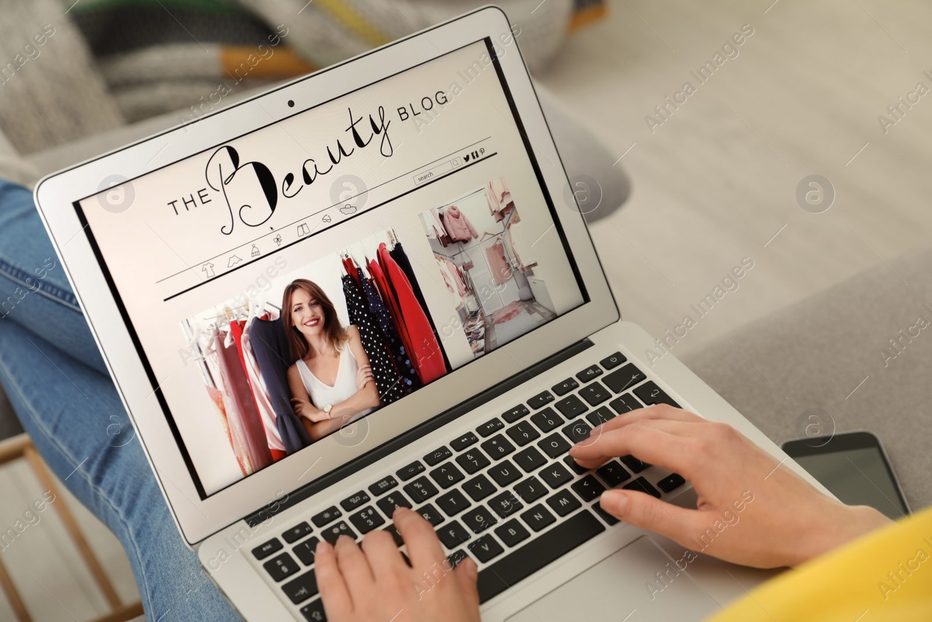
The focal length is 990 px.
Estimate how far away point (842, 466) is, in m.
0.691
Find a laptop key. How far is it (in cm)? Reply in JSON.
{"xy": [537, 554], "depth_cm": 57.2}
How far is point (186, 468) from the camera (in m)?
0.582
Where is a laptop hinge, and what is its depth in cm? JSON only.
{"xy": [417, 433], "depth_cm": 63.6}
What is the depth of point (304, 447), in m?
0.611
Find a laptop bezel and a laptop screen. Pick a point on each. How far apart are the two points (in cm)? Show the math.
Laptop bezel: at (240, 118), depth ≈ 59.6 cm
Laptop screen: at (335, 261), depth ≈ 61.7 cm
Gap in the image plane ≈ 10.1 cm
Depth gap = 61.7 - 59.6 = 2.1 cm
Straight-line distance = √(gap in the image plane² + depth gap²) = √(10.1² + 2.1²) = 10.3 cm
